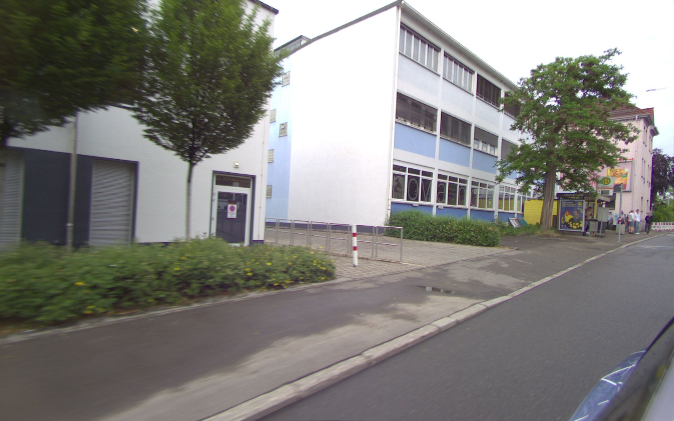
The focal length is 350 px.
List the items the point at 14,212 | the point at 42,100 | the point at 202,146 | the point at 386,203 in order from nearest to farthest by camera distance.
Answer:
the point at 42,100 → the point at 202,146 → the point at 14,212 → the point at 386,203

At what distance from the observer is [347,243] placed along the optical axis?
13.2 meters

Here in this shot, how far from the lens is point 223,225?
41.3 feet

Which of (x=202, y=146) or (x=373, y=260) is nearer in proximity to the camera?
(x=202, y=146)

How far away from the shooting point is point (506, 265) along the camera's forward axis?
896 centimetres

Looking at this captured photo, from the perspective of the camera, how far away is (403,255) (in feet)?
33.2

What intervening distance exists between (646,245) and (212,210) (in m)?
19.6

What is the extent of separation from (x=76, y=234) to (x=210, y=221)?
3.76 meters

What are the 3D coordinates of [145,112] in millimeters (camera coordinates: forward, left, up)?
(6732, 3615, 1747)

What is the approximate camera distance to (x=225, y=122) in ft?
26.7

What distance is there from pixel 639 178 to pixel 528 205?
1343cm

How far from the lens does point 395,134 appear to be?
1691cm

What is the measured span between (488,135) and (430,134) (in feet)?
23.2

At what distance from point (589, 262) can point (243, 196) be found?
37.2ft

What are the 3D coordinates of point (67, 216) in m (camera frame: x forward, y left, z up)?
(9.35, 7.12, -0.25)

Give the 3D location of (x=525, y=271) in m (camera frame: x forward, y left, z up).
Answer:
(8.20, -4.55, -1.46)

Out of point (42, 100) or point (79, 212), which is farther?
point (79, 212)

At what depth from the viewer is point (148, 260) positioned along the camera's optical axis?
4.70 meters

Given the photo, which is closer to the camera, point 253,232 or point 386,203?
point 253,232

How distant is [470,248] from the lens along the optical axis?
39.0 ft

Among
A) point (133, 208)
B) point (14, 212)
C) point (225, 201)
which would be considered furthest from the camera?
point (225, 201)

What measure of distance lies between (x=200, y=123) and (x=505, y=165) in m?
18.9

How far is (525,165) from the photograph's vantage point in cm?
1996
